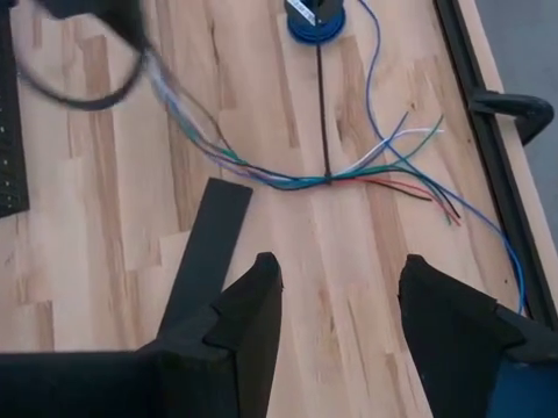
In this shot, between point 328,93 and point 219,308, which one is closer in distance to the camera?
point 219,308

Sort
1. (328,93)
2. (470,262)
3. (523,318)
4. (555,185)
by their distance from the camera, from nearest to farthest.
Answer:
(523,318) < (470,262) < (328,93) < (555,185)

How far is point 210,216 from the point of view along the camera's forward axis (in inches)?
16.55

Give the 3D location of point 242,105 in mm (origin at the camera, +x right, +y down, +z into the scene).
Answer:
(-42, -121, 442)

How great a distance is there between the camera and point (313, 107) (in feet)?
1.393

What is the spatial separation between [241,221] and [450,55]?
0.298m

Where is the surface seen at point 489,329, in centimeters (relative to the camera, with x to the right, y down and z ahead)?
(3.6, 2.1, 6.1)

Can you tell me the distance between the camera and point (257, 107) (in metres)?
0.438

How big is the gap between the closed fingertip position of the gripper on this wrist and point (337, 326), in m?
0.289

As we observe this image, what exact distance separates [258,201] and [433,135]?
202 mm

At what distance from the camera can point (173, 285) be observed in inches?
16.36

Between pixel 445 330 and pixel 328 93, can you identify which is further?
pixel 328 93

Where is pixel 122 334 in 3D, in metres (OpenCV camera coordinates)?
(-0.168, 0.136, 0.417)

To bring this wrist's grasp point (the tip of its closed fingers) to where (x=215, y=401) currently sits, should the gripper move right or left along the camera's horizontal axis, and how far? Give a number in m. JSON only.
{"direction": "left", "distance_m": 0.027}

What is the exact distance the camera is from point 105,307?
1.399ft

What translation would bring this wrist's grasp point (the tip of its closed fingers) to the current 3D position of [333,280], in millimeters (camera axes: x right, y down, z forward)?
(38, 55, 277)

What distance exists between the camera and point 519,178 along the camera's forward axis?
14.17 inches

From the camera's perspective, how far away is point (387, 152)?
1.307 feet

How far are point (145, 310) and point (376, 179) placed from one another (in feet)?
0.939

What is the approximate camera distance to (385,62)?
1.374ft

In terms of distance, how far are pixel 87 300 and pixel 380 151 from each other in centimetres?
36.3

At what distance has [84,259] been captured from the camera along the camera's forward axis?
0.442m

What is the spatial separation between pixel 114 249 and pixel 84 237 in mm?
42

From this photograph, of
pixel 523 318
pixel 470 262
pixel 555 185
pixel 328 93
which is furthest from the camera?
pixel 555 185

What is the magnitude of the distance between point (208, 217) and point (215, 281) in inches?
2.76

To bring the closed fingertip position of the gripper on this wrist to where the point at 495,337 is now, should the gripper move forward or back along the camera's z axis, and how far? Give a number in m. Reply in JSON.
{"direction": "back", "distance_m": 0.049}

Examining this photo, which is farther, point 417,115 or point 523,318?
point 417,115
